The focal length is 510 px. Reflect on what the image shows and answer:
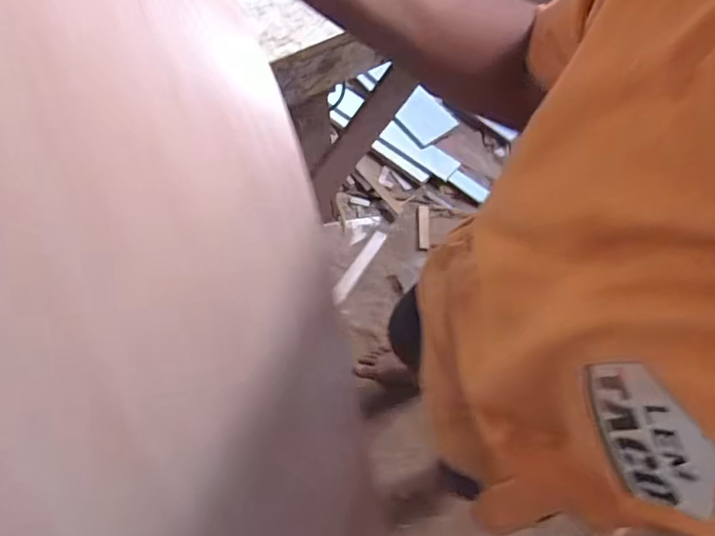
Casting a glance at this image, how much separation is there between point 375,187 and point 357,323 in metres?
0.450

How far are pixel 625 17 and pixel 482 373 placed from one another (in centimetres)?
26.3

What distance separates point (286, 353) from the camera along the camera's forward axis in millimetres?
458

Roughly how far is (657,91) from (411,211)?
139.9 centimetres

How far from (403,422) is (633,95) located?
1.221 meters

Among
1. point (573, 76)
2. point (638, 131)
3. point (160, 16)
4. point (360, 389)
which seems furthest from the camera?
point (360, 389)

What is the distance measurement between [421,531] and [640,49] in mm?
1233

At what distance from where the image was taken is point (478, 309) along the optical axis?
0.415 meters

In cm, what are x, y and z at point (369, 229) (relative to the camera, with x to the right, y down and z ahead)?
(3.9, -12.0, 160.0)

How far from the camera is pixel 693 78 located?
0.699 ft

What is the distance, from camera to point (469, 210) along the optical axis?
1.613 meters

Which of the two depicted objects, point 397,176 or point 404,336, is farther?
point 397,176

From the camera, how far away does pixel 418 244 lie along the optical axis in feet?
5.131

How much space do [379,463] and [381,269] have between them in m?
0.543

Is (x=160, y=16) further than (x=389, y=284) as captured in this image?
No

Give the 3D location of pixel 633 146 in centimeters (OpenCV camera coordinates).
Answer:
(12.9, -5.7, 23.9)

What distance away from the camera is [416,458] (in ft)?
4.320

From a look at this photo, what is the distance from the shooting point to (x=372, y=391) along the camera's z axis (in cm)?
138.2

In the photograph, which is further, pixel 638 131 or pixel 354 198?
pixel 354 198

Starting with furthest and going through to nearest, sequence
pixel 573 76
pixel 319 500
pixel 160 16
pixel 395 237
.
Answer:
1. pixel 395 237
2. pixel 319 500
3. pixel 160 16
4. pixel 573 76

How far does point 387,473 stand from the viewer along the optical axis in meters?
1.295

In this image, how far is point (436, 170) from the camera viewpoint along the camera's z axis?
5.418 ft

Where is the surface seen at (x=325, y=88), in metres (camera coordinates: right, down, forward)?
(-0.067, -0.369, 1.052)
